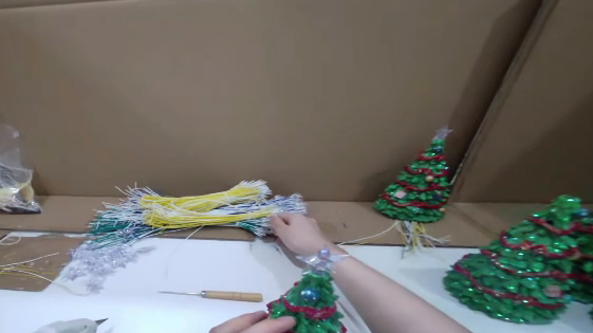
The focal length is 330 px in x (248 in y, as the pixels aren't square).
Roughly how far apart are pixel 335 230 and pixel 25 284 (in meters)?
0.483

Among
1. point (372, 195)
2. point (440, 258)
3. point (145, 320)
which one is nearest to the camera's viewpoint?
point (145, 320)

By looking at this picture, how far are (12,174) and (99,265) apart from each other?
34.7 cm

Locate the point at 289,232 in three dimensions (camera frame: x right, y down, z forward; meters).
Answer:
(-0.009, 0.114, 0.447)

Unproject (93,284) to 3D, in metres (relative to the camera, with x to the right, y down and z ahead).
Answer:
(-0.250, 0.198, 0.347)

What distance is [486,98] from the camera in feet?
2.192

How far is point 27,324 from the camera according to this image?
262 millimetres

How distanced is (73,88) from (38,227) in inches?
13.16

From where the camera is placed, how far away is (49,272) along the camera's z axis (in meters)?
0.351

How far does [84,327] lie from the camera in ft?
0.762

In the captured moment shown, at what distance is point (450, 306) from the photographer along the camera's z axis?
0.432 meters

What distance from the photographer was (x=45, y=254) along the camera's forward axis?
15.12 inches

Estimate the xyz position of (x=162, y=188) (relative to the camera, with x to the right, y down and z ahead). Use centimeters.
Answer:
(-25.5, 5.2, 60.6)

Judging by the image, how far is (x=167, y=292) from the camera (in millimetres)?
360

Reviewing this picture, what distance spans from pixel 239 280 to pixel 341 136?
1.219 feet

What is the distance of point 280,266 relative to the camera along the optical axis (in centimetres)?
45.8

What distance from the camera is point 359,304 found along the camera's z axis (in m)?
0.312

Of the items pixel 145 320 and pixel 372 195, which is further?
pixel 372 195

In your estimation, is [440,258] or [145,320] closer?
[145,320]

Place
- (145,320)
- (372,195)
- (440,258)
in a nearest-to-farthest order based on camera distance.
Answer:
(145,320) < (440,258) < (372,195)

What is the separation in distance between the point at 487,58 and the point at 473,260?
0.391 m

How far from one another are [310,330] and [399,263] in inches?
12.22
